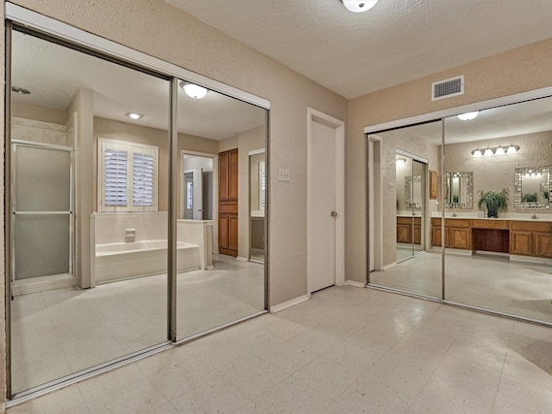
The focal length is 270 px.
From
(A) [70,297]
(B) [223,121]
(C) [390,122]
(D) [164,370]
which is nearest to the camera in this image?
(D) [164,370]

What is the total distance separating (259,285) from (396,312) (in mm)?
1478

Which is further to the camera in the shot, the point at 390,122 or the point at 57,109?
the point at 390,122

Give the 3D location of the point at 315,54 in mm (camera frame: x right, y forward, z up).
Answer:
(415, 2782, 1587)

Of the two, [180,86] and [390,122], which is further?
[390,122]

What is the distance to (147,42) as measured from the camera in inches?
78.5

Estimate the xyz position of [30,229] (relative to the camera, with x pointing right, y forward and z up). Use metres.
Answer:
(-1.76, 1.95, -0.16)

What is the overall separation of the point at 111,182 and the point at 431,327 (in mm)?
3135

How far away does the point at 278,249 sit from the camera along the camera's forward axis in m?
2.94

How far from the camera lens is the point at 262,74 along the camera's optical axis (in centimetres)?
280

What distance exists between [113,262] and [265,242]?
1.45m

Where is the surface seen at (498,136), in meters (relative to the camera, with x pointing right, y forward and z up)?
(2.87, 3.41, 0.91)

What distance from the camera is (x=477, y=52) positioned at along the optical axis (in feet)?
8.86

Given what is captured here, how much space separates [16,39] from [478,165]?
486cm

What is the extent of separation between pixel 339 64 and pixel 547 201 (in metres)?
2.74

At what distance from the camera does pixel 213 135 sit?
105 inches

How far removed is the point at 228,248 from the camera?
2958 mm

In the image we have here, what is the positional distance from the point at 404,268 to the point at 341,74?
9.95ft

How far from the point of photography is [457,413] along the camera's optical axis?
1.40 meters

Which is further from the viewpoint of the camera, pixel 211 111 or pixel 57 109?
pixel 211 111

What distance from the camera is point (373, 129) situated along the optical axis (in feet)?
12.1

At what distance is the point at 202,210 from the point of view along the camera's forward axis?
8.61ft

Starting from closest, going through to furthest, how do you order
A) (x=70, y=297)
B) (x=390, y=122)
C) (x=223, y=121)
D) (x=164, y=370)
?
(x=164, y=370)
(x=70, y=297)
(x=223, y=121)
(x=390, y=122)
